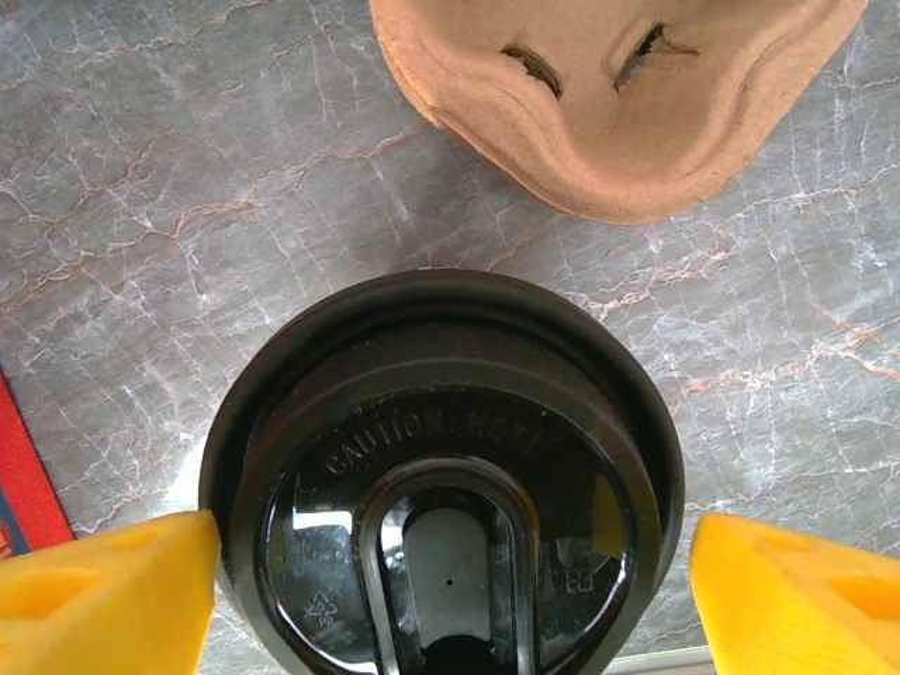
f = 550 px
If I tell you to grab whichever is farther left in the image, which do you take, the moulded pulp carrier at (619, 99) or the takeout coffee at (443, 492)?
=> The takeout coffee.
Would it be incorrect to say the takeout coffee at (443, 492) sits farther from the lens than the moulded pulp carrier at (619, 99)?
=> Yes.
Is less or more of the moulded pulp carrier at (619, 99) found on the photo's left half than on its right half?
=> Less.
